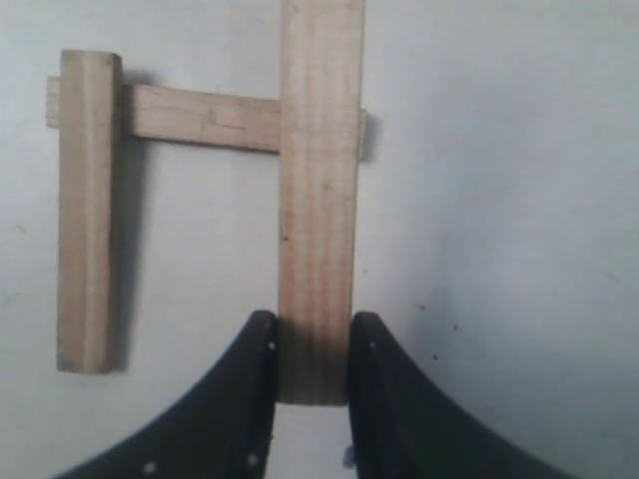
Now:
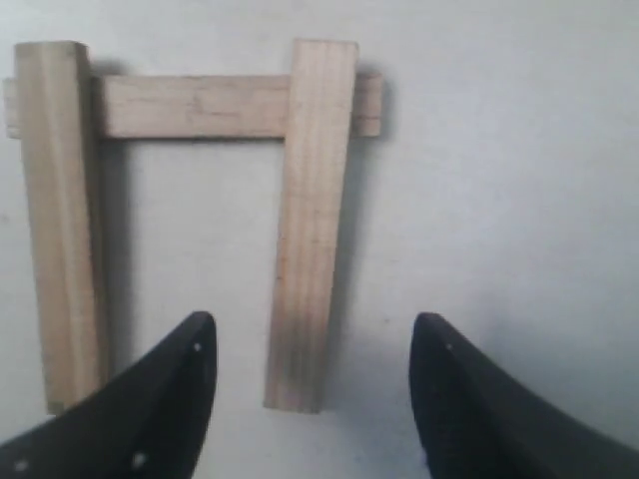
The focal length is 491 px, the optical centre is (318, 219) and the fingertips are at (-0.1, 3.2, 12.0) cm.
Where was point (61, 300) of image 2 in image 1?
[78, 271]
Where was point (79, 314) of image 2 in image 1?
[94, 284]
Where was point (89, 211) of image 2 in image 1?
[111, 195]
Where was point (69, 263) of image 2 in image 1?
[90, 239]
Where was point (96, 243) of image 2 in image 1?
[114, 223]
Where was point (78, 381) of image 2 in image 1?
[88, 343]
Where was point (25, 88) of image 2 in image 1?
[67, 87]
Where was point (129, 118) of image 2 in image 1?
[152, 121]
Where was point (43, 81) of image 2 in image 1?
[83, 83]
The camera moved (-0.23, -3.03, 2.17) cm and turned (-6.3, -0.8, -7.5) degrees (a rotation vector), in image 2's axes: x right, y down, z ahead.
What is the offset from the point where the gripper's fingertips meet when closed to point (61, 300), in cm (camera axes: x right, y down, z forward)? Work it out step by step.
Match in image 1: (78, 271)
Lens distortion: small
With the camera's turn undone = (78, 271) rotated by (6.3, 0.8, 7.5) degrees = (86, 186)
Parallax in y = 186 − 300 = -114 px
Pixels from centre = 186 − 219 = -33 px
Depth = (focal length × move down − pixels from centre × move ahead) ÷ parallax = (491 × (-3.03) − (-33) × 2.17) ÷ (-114) = (-1487.73 − (-71.61)) ÷ (-114) = -1416.12 ÷ (-114) = 12.4 cm
Right of the camera = (x − centre x) × depth ÷ focal length = (61 − 318) × 12.4 ÷ 491 = -6.5 cm
Down from the camera = (y − centre y) × depth ÷ focal length = (300 − 219) × 12.4 ÷ 491 = 2.0 cm
Offset = (right, down, depth) − fingertips = (-6.5, 2.0, 12.4) − (-0.1, 3.2, 12.0) = (-6.4, -1.2, 0.4) cm
Between the fingers? no
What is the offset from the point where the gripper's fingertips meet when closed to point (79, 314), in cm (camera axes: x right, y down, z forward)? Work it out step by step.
Match in image 1: (94, 284)
Lens distortion: small
With the camera's turn undone = (94, 284) rotated by (6.3, 0.8, 7.5) degrees = (100, 201)
Parallax in y = 201 − 314 = -113 px
Pixels from centre = 201 − 219 = -18 px
Depth = (focal length × move down − pixels from centre × move ahead) ÷ parallax = (491 × (-3.03) − (-18) × 2.17) ÷ (-113) = (-1487.73 − (-39.06)) ÷ (-113) = -1448.67 ÷ (-113) = 12.8 cm
Right of the camera = (x − centre x) × depth ÷ focal length = (79 − 318) × 12.8 ÷ 491 = -6.2 cm
Down from the camera = (y − centre y) × depth ÷ focal length = (314 − 219) × 12.8 ÷ 491 = 2.5 cm
Offset = (right, down, depth) − fingertips = (-6.2, 2.5, 12.8) − (-0.1, 3.2, 12.0) = (-6.1, -0.7, 0.8) cm
Between the fingers? no
